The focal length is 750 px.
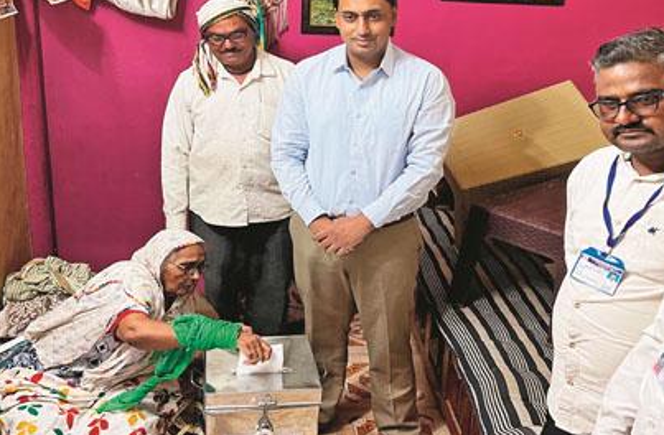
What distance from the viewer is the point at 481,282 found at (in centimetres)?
293

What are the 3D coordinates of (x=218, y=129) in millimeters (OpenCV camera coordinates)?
(-405, -315, 2677)

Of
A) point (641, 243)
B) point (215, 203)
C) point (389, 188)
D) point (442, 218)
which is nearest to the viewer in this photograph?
point (641, 243)

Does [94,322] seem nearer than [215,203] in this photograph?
Yes

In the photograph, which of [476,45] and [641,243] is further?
[476,45]

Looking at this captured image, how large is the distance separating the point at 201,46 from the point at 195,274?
83cm

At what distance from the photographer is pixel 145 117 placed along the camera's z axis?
322 centimetres

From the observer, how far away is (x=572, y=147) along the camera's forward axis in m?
2.72

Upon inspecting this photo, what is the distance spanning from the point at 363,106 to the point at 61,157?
1.64 meters

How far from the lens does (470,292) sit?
285cm

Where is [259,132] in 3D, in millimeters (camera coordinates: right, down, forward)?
(-257, -302, 2668)

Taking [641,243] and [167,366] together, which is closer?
[641,243]

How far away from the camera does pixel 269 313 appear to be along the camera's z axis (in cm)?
295

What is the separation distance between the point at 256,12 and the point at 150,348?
1.38 meters

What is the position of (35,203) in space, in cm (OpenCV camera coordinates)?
(-131, -6, 333)

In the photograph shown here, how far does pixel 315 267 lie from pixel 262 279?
0.52m

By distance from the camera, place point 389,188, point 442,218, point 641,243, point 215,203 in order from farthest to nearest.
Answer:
point 442,218 → point 215,203 → point 389,188 → point 641,243

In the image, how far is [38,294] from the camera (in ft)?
9.97

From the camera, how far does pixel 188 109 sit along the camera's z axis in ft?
8.85

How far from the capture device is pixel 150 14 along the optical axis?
2.98 metres

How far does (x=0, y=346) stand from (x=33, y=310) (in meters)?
0.27

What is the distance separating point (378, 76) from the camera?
7.40ft

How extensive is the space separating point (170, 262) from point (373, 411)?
0.91 meters
